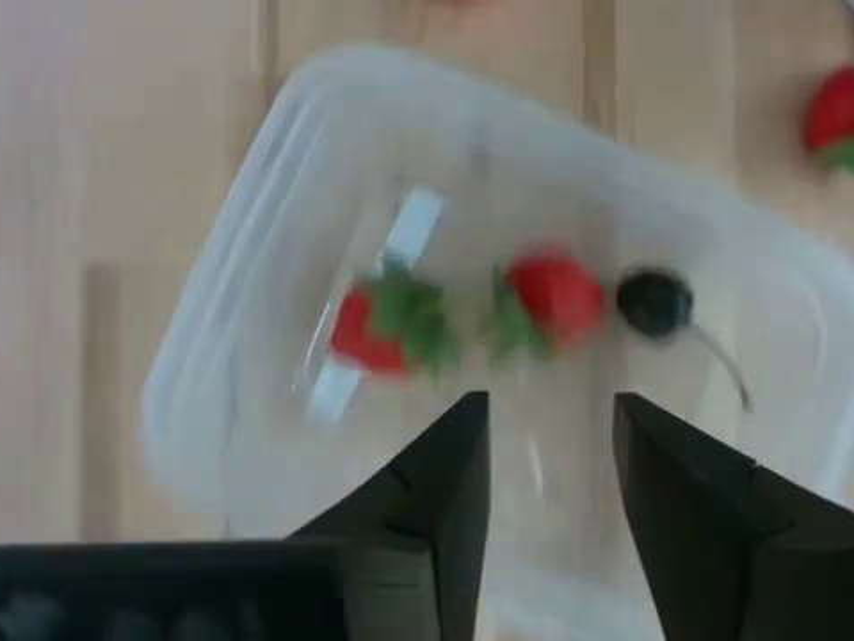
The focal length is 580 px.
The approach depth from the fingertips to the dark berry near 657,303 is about 0.077 m.
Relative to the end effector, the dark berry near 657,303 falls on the right.
